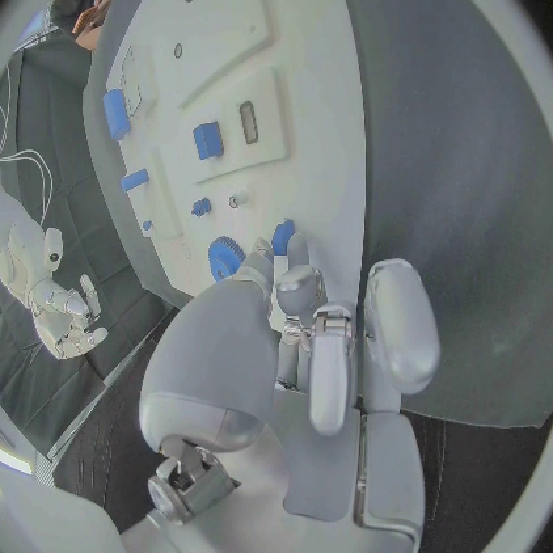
1. Estimate depth: the spot at (346,126). In millimeters, please.
Its depth is about 91 mm.
2. Estimate how far from the lens the small blue peg at (283,236) is. In millimeters, please.
133 mm.
3. Depth-wise, the spot at (144,354) or the gear at (224,257): which comes first?
The gear at (224,257) sits closer.
4. Guess how far the spot at (186,110) is from the lens. In millimeters, please.
Roughly 133 mm from the viewpoint.
5. The spot at (130,292) to the small blue peg at (283,236), how far, in millimeters?
About 1287 mm apart.
